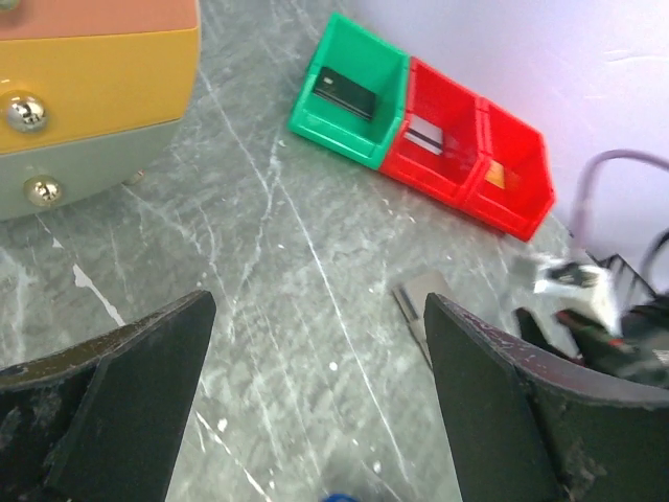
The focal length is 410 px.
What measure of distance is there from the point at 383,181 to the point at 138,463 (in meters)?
0.473

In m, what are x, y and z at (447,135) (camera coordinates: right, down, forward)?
(0.174, -0.180, 0.620)

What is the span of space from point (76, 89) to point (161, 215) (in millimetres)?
153

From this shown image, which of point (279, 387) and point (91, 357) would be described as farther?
point (279, 387)

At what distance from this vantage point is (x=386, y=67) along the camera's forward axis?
0.569 meters

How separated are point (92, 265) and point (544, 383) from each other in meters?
0.356

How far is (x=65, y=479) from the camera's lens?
7.3 cm

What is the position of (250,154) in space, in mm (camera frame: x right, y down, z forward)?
(-94, -113, 463)

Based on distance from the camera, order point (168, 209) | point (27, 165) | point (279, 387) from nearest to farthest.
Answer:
1. point (27, 165)
2. point (279, 387)
3. point (168, 209)

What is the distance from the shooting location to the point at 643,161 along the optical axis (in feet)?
1.981

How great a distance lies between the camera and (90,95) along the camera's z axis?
255mm

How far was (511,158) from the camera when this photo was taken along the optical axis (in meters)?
0.645

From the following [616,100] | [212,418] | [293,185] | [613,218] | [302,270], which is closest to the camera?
[212,418]

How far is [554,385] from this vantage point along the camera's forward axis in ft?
0.238

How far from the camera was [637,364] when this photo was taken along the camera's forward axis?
0.878 ft

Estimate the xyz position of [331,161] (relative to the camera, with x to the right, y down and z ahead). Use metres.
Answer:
(-0.002, -0.115, 0.512)

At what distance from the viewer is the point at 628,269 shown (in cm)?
69.8

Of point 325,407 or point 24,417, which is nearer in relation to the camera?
point 24,417

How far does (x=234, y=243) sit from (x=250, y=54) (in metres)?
0.290

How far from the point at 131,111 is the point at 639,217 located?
2.374ft

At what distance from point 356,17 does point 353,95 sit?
0.748 feet

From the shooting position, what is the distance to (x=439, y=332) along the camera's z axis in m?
0.134

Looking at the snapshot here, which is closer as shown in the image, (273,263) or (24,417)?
(24,417)
